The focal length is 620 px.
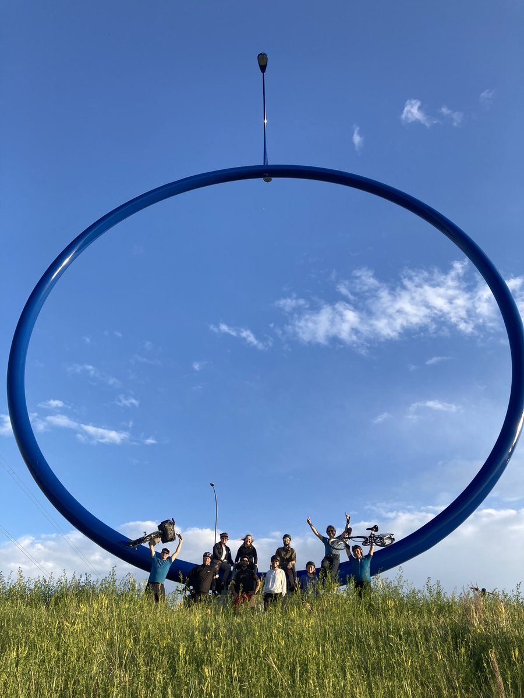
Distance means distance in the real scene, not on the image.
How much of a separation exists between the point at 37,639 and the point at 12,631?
0.73 meters

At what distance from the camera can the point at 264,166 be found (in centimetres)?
1525

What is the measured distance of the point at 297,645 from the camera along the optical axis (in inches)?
249

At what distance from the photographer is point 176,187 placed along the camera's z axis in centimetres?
1506

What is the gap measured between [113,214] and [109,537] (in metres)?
7.35

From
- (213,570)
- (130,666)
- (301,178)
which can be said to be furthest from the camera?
(301,178)

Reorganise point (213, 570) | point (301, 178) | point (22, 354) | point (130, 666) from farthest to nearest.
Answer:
point (301, 178), point (22, 354), point (213, 570), point (130, 666)

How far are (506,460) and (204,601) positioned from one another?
22.0ft

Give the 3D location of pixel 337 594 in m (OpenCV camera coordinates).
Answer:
(1.08, 3.50, 8.83)

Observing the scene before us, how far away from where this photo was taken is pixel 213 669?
5.84 metres

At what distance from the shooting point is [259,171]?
15227 millimetres

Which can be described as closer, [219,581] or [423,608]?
[423,608]

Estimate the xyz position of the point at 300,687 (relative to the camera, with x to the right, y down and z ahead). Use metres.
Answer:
(0.32, 2.86, 5.22)

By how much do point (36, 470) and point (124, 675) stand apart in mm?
7519

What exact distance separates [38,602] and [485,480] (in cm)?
841

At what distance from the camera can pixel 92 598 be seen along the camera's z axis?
9.04 metres

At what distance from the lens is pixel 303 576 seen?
36.8ft

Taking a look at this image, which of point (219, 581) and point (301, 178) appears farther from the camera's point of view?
point (301, 178)

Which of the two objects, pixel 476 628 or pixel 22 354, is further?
pixel 22 354

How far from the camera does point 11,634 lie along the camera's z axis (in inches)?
278

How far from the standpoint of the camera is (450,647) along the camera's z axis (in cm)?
647

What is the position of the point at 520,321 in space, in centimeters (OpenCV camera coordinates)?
(564, -60, 1353)

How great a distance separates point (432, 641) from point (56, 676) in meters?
3.77
